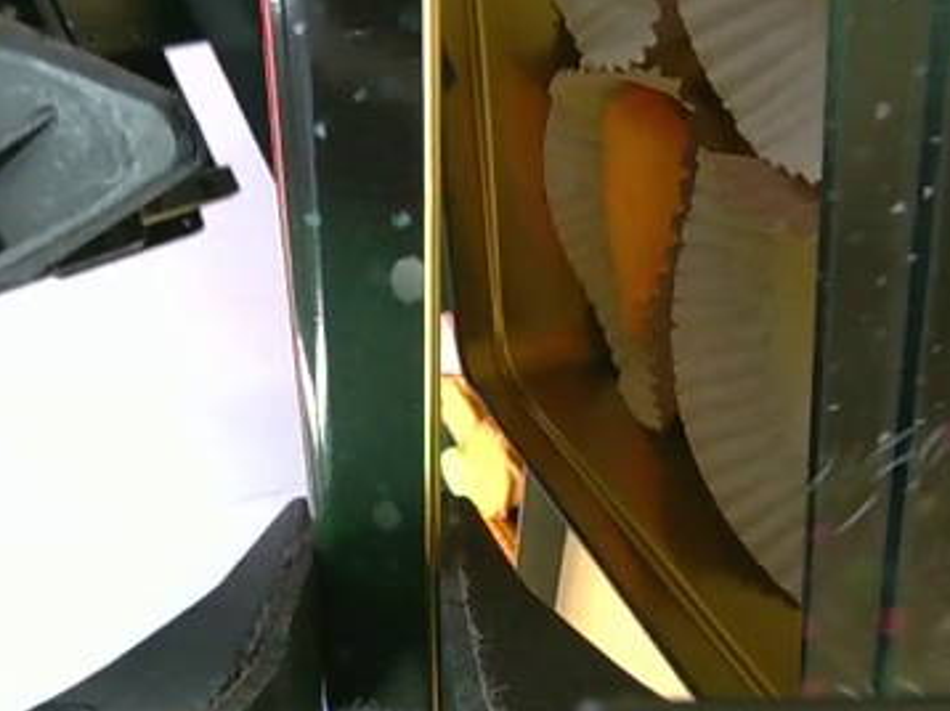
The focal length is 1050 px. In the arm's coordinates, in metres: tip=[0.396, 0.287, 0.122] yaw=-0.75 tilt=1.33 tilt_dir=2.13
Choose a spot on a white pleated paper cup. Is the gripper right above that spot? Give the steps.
White pleated paper cup: pixel (752, 9)
Going straight down, the gripper lands at: (849, 430)
Offset right in the picture ≈ -0.046 m
Offset up in the picture ≈ 0.051 m
Picture right, in the arm's axes = (cos(yaw), sin(yaw)) = (cos(-0.75), sin(-0.75)) = (0.732, -0.682)
Picture up, in the arm's axes = (-sin(yaw), cos(yaw)) = (0.682, 0.732)
Move = offset right · picture right + offset up · picture up = -0.046 · (0.732, -0.682) + 0.051 · (0.682, 0.732) = (0.001, 0.069) m
Target = tip + move = (0.396, 0.287) + (0.001, 0.069) = (0.397, 0.356) m
Length of the move = √(0.001² + 0.069²) = 0.069 m
Lined up (within 0.02 m)? 0.069 ≥ 0.02, so no
